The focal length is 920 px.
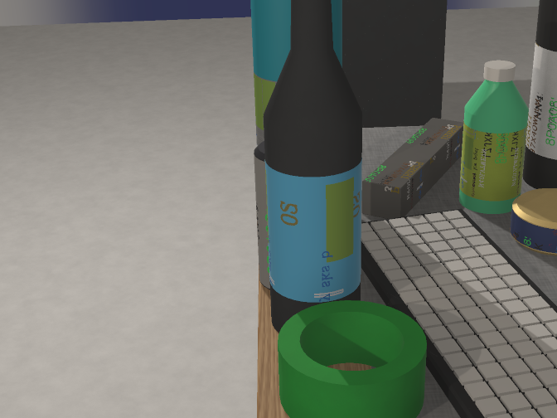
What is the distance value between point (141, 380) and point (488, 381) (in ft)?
5.367

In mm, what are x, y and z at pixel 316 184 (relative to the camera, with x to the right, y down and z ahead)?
(28, -18, 689)

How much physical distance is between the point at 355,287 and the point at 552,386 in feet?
0.559

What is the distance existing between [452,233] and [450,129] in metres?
0.219

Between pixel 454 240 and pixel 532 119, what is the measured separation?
0.200m

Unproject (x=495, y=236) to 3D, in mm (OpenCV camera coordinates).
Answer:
(214, 27, 908)

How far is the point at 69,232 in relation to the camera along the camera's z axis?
2920 millimetres

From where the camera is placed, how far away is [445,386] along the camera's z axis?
0.682 meters

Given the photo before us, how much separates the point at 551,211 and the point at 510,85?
133mm

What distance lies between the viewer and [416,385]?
650 mm

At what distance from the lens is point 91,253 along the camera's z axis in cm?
279.1

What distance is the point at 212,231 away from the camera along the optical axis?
2.896m

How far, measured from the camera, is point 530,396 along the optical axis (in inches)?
25.87

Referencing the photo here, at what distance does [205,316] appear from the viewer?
8.059 feet

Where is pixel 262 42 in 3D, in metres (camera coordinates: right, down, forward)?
(-0.015, -0.158, 0.869)

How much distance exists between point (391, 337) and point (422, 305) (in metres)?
0.082

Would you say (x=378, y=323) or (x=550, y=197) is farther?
(x=550, y=197)

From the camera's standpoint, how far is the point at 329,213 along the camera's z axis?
70.1cm

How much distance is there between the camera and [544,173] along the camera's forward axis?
989 millimetres
